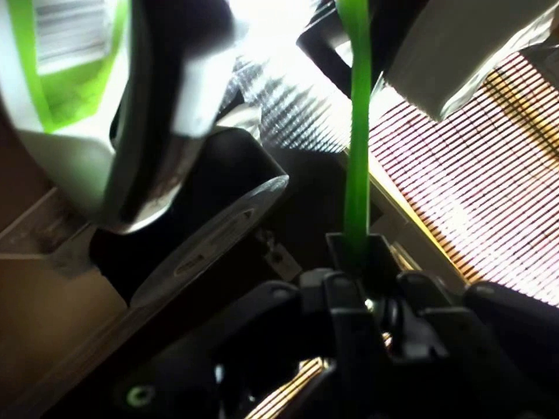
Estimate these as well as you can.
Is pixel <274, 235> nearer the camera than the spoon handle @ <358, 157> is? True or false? False.
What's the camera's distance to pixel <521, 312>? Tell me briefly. From where the picture was taken, pixel <521, 312> is about 0.110 m away.
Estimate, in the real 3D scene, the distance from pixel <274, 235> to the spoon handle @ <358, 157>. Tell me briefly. The estimated distance from the spoon handle @ <358, 157> to pixel <274, 235> is 1.219 m.
